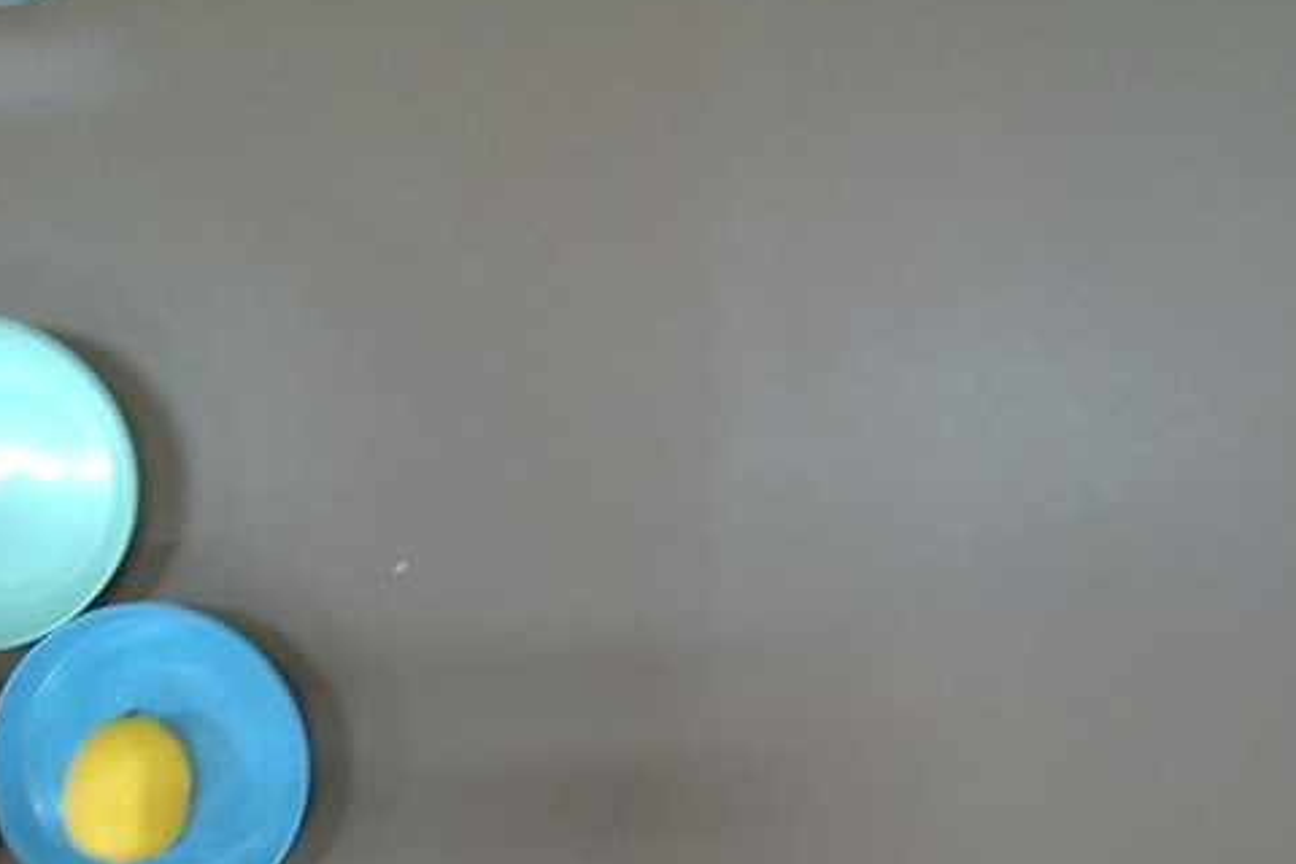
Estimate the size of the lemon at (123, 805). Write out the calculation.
Real size ≈ 8.4 cm
Opposite edges: (102, 859), (158, 718)
Size in the image = √((158 - 102)² + (859 - 718)²) = 152 px
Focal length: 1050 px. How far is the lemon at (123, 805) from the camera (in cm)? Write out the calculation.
Depth = focal length × real size / size in the image = 1050 × 8.4 / 152 = 58.0 cm
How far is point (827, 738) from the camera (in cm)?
63.5
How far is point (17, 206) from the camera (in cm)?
63.7
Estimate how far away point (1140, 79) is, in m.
0.602
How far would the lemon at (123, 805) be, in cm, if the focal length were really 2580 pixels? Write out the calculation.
Depth = focal length × real size / size in the image = 2580 × 8.4 / 152 = 142.6 cm
